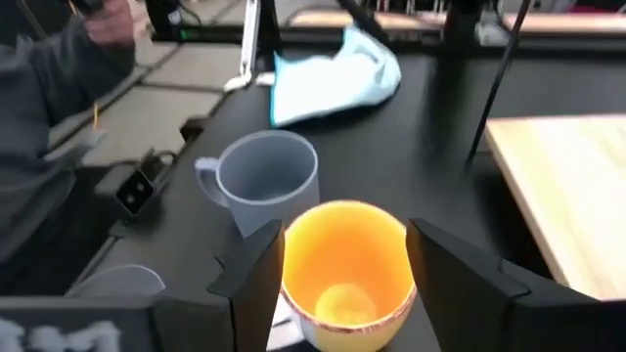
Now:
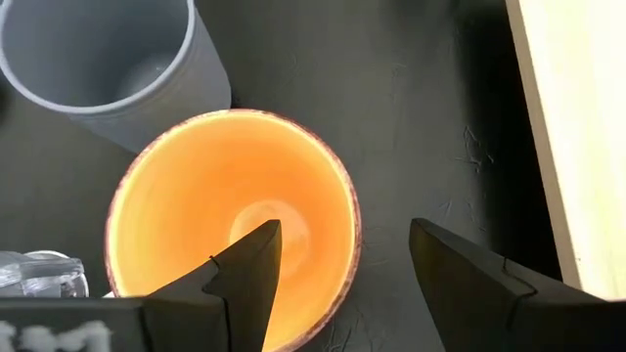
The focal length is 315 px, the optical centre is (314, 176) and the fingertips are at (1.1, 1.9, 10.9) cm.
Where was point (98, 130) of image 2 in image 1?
[238, 220]
